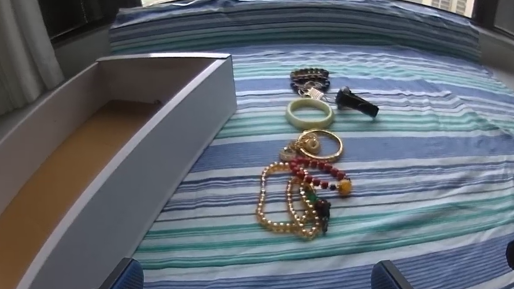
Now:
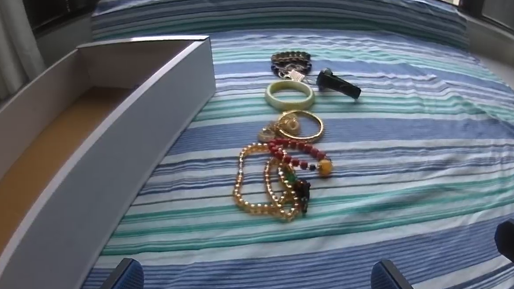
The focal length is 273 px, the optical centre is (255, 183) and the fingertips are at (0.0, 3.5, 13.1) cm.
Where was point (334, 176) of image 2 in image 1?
[353, 195]
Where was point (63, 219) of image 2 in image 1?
[90, 235]
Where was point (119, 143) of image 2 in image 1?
[146, 161]
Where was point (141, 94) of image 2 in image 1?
[168, 113]
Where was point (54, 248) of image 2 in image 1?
[80, 262]
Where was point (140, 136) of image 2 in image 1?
[165, 154]
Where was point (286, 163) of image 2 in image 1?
[308, 183]
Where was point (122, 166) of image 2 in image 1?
[147, 183]
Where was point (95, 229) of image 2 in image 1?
[119, 243]
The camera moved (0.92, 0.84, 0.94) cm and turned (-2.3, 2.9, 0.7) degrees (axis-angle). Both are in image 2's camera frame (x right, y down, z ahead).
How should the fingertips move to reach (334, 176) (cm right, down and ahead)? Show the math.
Same point in image 1: (353, 195)
Lens distortion: small
Corrected for the turn = (353, 195) rotated by (2.3, -2.9, -0.7) degrees = (338, 183)
Parallax in y = 183 - 176 = 7 px, too small to triangulate
Depth ≈ 29.6 cm
Right of the camera ≈ 8.9 cm
Down from the camera ≈ -0.7 cm
From the fingertips = (right, down, depth) - fingertips = (8.9, -0.7, 29.6) - (0.0, 3.5, 13.1) = (8.9, -4.2, 16.5) cm
Between the fingers? no
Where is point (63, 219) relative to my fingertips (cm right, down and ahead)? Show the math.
Same point in image 1: (90, 235)
Lens distortion: too large to triangulate
Depth ≈ 18.6 cm
Right of the camera ≈ -16.1 cm
Down from the camera ≈ 3.1 cm
From the fingertips = (right, down, depth) - fingertips = (-16.1, 3.1, 18.6) - (0.0, 3.5, 13.1) = (-16.1, -0.4, 5.5) cm
Between the fingers? no
